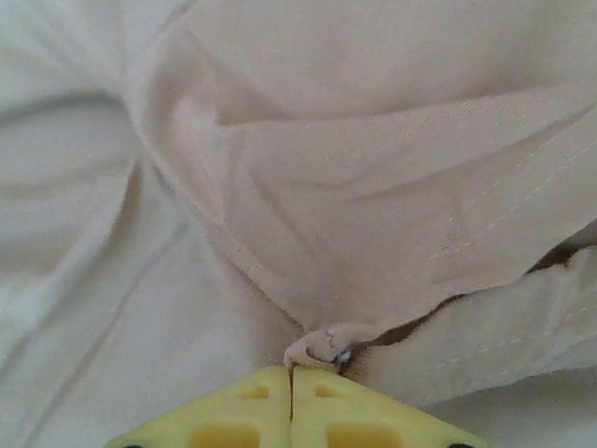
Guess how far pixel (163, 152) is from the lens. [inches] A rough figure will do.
Estimated at 6 inches.
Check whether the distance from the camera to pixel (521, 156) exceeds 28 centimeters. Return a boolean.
False
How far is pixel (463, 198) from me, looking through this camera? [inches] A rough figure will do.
Its depth is about 5 inches.
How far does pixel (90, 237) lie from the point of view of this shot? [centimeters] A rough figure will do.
I'd say 15 centimeters.
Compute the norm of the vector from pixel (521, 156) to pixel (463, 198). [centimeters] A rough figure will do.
About 2 centimeters apart.
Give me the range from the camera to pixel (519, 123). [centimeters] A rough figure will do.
That's 13 centimeters.
